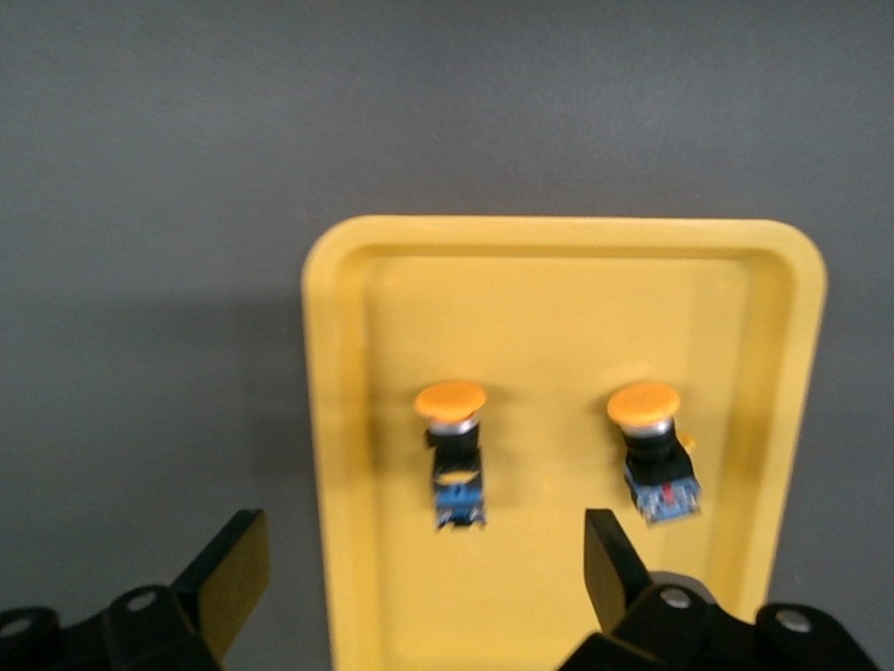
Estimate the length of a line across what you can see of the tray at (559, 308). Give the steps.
Actual size ≈ 26.7 cm
Edges: (314, 443), (796, 443)
Size in pixels = 796 - 314 = 482 px
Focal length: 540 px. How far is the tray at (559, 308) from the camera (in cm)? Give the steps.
Depth = focal length · actual size / size in pixels = 540 · 26.7 / 482 = 29.9 cm
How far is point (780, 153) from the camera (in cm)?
28.1
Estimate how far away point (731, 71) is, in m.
0.271
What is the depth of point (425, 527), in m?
0.348
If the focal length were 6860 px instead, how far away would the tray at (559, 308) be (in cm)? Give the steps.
Depth = focal length · actual size / size in pixels = 6860 · 26.7 / 482 = 380.0 cm
